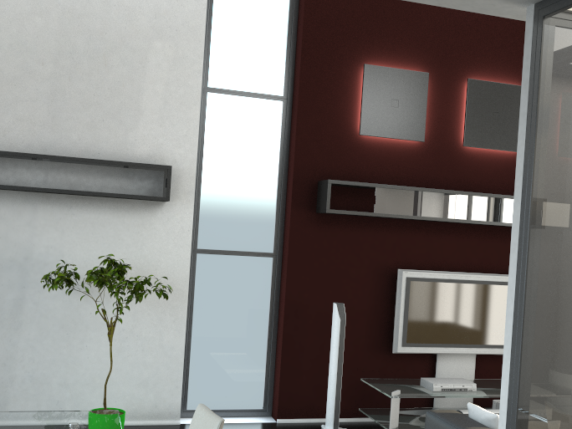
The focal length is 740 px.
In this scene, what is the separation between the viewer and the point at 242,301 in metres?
7.03

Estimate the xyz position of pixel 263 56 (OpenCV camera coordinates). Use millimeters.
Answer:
(-215, -1494, 7079)

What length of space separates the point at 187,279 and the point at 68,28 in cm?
237

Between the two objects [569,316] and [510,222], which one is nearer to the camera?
[569,316]

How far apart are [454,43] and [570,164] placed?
522 cm

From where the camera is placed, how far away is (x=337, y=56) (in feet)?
23.1

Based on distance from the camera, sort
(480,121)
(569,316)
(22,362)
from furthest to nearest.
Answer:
1. (480,121)
2. (22,362)
3. (569,316)

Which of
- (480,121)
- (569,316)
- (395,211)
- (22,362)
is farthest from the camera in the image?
(480,121)

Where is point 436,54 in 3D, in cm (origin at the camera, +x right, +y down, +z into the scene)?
(149, -158, 731)

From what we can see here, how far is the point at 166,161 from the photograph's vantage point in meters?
6.63

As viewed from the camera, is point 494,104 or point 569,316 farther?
point 494,104

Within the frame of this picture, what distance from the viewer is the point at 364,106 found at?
23.2ft

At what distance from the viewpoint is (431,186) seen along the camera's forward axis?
7.30m

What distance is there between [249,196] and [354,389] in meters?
2.11

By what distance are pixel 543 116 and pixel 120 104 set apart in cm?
462

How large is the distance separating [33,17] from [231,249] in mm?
2621

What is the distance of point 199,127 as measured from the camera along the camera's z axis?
6.91 m

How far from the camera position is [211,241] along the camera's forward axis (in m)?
6.95

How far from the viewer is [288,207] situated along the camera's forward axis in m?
7.00

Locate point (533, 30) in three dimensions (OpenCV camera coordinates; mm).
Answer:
(907, -675, 2703)

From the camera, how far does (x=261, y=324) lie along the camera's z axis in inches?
279

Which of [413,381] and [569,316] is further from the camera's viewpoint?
[413,381]

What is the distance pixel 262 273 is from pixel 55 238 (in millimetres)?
1894
